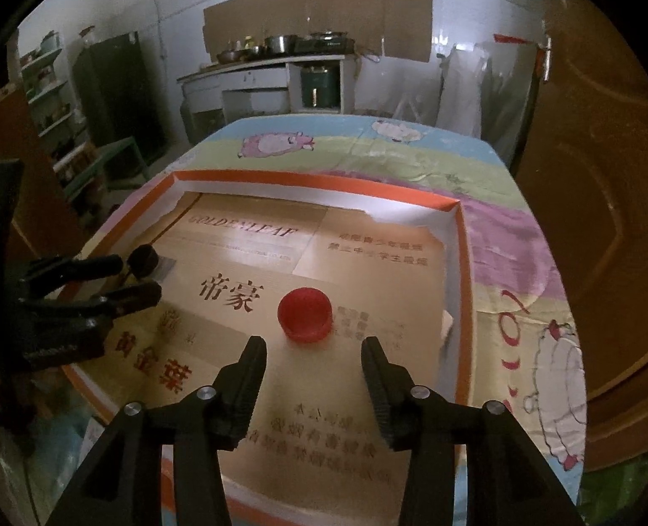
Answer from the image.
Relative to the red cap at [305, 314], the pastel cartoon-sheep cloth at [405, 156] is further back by 17 cm.
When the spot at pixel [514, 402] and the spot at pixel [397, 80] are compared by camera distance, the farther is the spot at pixel [397, 80].
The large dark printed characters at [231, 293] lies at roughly 17 cm from the camera.
